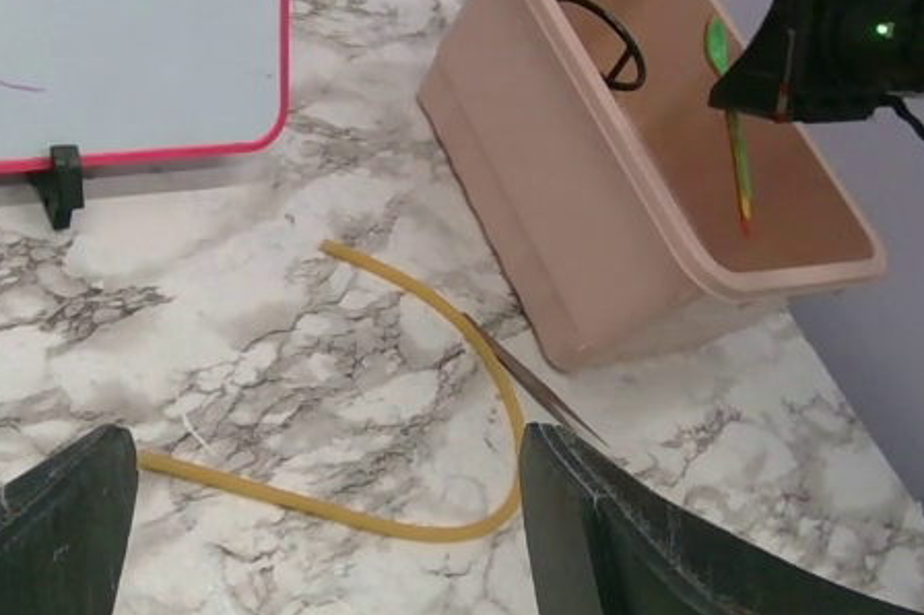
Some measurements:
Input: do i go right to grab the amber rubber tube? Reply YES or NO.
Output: YES
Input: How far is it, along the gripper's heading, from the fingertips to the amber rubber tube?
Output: around 138 mm
